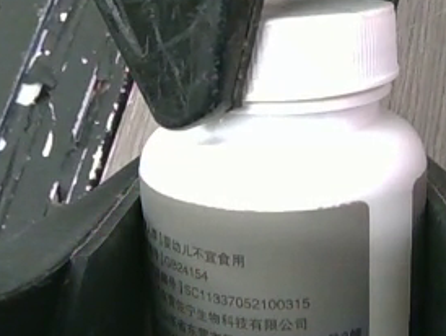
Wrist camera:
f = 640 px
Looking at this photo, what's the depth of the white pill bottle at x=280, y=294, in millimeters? 96 mm
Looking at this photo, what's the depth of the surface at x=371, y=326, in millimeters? 100 mm
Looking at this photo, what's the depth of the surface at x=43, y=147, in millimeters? 347 mm
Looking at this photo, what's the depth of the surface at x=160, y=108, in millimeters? 100 mm
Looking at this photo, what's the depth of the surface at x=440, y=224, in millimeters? 103 mm
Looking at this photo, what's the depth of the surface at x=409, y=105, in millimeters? 303 mm
